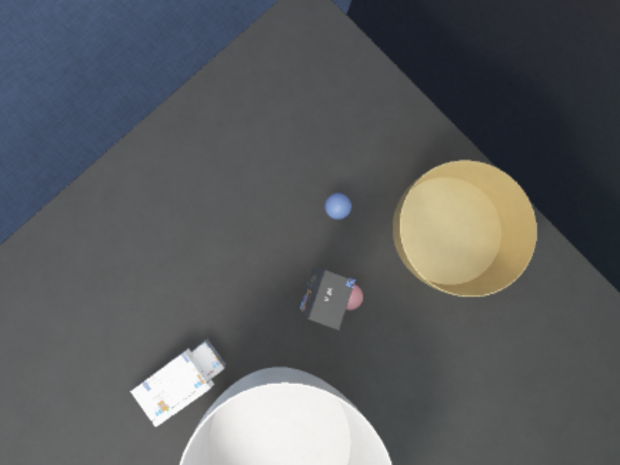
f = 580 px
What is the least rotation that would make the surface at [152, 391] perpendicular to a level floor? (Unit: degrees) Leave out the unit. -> 70
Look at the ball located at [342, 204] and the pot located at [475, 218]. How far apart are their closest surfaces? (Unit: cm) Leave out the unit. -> 6
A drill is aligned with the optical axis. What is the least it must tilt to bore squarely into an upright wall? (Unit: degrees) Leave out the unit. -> 85
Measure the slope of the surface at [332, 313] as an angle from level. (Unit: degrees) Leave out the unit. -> 0
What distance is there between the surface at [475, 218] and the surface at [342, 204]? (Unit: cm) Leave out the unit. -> 21
